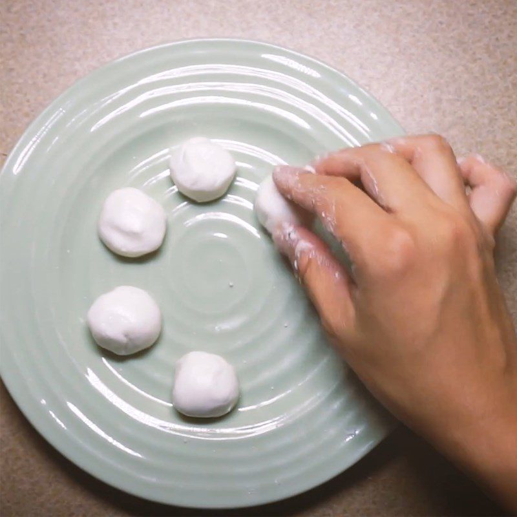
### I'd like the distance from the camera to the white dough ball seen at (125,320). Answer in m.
0.434 m

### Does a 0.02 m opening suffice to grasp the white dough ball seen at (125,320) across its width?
No

